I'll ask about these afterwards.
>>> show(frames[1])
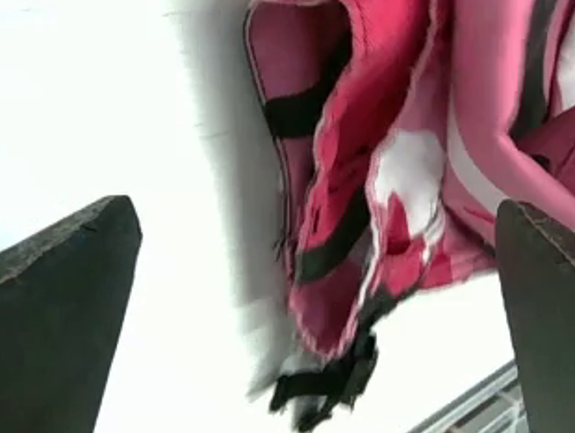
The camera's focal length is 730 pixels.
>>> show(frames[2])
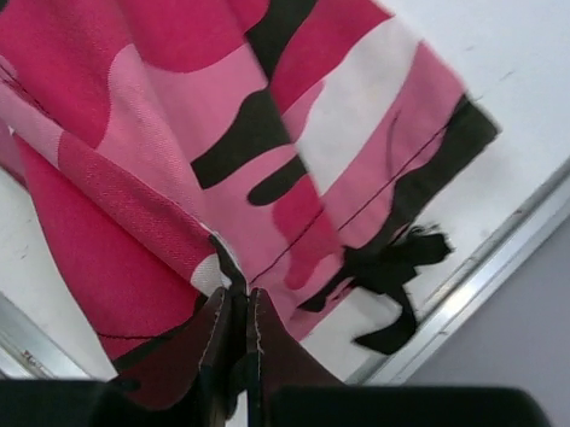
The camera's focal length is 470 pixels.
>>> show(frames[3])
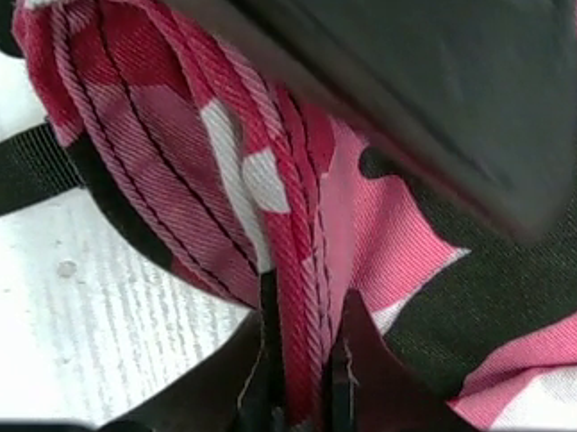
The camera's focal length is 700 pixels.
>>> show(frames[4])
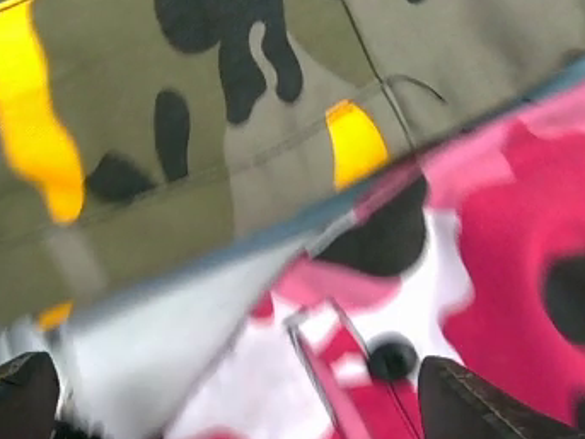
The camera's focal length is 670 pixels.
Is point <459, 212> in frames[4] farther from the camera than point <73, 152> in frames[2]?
yes
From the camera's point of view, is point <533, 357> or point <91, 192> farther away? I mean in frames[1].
point <91, 192>
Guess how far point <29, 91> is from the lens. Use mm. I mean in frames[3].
177 mm
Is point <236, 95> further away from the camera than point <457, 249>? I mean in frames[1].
no
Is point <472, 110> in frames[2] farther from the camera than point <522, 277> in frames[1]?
yes
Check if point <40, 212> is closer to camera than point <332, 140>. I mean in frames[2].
yes
